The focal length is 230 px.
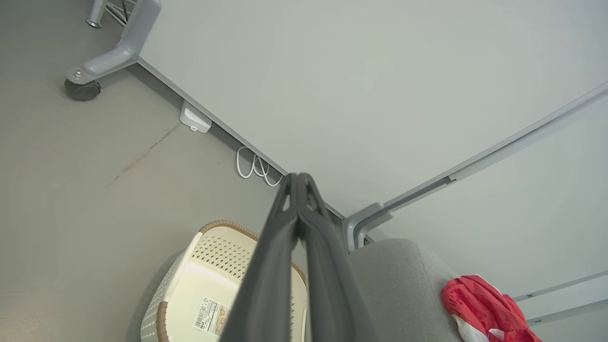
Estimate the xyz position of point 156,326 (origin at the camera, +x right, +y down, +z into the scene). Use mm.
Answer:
(-190, 214, 292)

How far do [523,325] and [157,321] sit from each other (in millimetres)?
662

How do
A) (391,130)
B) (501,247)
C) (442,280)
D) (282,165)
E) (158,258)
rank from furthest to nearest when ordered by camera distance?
(501,247), (282,165), (391,130), (442,280), (158,258)

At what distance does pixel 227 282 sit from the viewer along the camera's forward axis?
52.6 cm

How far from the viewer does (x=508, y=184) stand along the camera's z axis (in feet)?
2.624

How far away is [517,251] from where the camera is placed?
1.021 meters

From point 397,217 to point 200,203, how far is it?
754 millimetres

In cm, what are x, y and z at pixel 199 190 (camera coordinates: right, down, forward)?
(-27.7, 7.5, 62.6)

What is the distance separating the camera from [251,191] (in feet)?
2.527

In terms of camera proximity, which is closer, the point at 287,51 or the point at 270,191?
the point at 287,51

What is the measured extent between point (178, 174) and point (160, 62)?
12.37 inches

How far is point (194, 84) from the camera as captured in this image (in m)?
0.663

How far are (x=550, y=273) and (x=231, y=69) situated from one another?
69.83 inches

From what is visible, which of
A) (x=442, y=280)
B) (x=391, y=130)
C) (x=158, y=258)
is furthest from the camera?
(x=391, y=130)

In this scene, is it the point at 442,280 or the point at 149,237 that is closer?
the point at 149,237

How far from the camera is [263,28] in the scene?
0.565 m

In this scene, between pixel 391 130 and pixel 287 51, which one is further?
pixel 391 130

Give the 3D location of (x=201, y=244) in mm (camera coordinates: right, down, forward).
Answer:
(-203, 165, 466)

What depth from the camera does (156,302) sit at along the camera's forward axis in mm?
344

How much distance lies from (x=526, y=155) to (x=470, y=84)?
35.0cm

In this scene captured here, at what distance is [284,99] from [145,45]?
0.394 metres

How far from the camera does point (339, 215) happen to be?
0.970 m

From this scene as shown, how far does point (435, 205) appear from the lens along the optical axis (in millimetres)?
893
